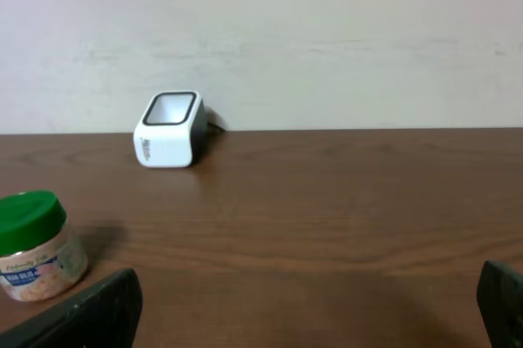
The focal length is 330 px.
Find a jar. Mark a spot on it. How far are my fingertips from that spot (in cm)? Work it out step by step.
Where the fingertips would meet: at (303, 295), depth ≈ 9.5 cm
Jar: at (33, 255), depth ≈ 27.8 cm
Ahead = object depth - fingertip depth = 27.8 - 9.5 = 18.3 cm
Right of the fingertips ≈ -22.9 cm
Down from the fingertips ≈ 3.4 cm
Distance = √(ahead² + right² + down²) = √(18.3² + (-22.9)² + 3.4²) = 29.5 cm
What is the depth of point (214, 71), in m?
0.573
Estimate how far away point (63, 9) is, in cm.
54.3
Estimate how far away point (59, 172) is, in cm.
51.5
